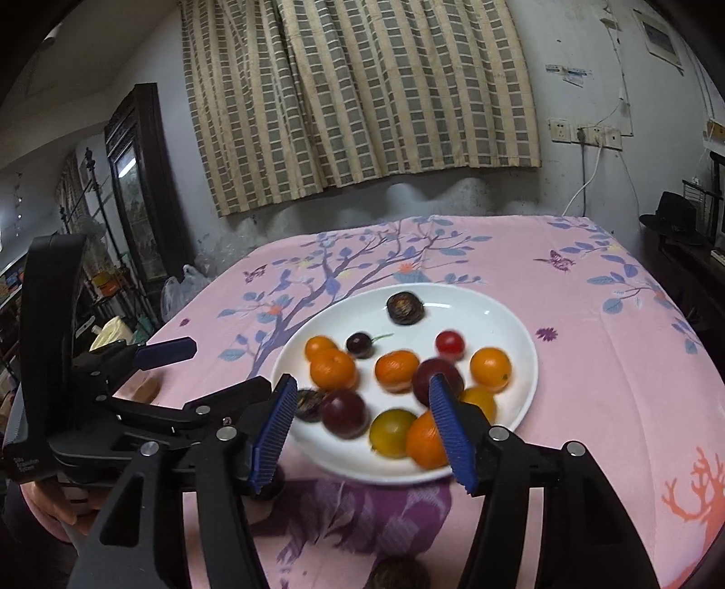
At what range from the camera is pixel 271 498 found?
18.4 cm

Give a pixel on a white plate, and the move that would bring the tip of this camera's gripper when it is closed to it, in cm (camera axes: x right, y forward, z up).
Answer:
(512, 326), offset (14.9, 12.6, 1.8)

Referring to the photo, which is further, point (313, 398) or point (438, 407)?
point (313, 398)

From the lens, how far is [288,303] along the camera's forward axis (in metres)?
0.454

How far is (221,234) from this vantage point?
138.4 cm

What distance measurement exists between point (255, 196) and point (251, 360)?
101.1 centimetres

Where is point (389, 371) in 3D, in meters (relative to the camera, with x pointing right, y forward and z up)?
(0.022, 0.237, -0.054)

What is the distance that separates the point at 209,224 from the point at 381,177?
102.1 centimetres

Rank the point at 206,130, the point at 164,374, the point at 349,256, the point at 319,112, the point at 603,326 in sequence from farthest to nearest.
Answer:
the point at 206,130
the point at 319,112
the point at 349,256
the point at 164,374
the point at 603,326

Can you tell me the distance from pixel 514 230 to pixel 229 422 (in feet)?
1.894

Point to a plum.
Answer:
(423, 379)

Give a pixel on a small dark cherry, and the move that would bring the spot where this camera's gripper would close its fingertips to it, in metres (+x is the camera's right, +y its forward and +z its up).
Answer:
[360,345], offset (-0.005, 0.166, -0.002)

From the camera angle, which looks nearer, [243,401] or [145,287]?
[243,401]

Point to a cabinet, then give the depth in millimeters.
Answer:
[141, 190], 1105 millimeters

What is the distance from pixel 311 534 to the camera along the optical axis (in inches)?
6.07

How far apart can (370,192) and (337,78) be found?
0.478m

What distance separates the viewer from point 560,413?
0.593 ft

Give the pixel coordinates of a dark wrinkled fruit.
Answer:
(399,573)

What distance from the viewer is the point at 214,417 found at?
10.6 centimetres

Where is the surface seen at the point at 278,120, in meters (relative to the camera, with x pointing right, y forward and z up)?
(-0.328, 0.854, 0.718)

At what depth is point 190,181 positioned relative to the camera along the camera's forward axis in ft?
4.070

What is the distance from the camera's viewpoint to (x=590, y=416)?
6.47 inches
